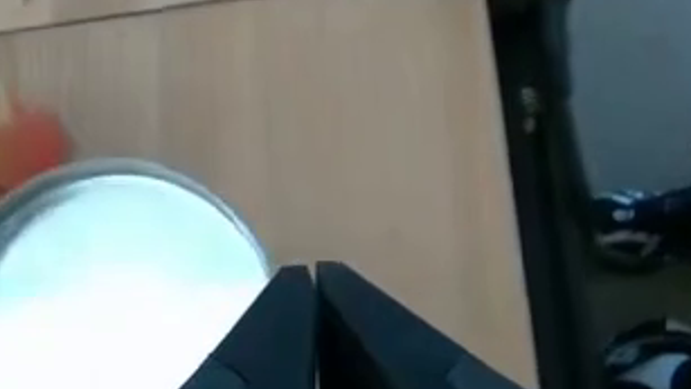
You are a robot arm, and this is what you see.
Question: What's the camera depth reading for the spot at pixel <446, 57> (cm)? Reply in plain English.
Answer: The spot at pixel <446, 57> sits about 23.5 cm away.

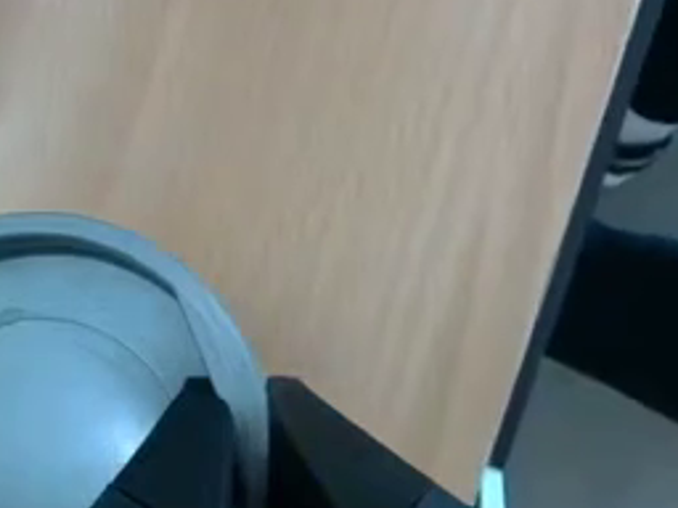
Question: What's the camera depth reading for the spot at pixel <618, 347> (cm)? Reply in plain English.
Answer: The spot at pixel <618, 347> sits about 62.0 cm away.

